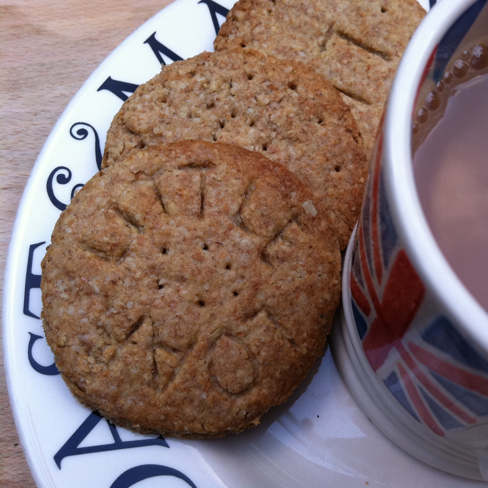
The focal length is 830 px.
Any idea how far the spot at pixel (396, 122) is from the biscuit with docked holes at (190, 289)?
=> 6.8 cm
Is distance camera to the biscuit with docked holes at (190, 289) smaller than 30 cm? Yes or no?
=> yes
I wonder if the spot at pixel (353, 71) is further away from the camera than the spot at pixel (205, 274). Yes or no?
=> yes
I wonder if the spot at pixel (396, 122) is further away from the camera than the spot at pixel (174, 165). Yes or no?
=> no
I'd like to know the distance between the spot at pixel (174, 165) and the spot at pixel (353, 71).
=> 5.4 cm
